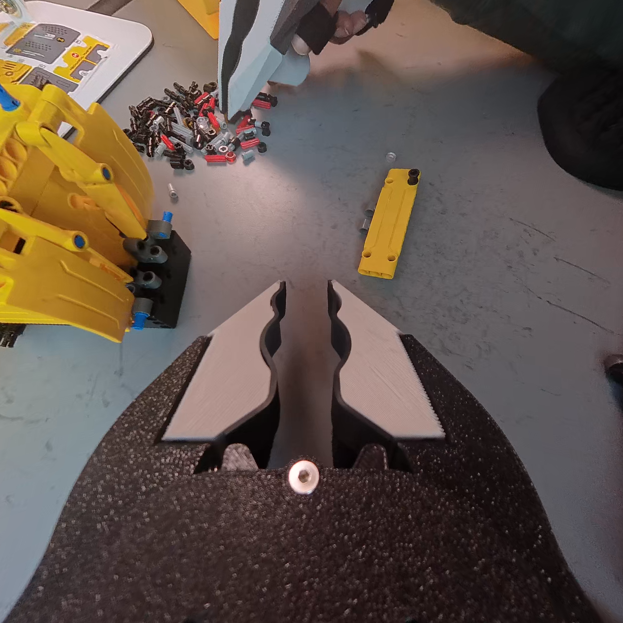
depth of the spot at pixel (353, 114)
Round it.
23 cm.
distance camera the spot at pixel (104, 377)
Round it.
15 cm.
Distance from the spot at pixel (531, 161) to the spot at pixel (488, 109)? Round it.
7 cm.
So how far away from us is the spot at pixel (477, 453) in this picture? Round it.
6 cm.
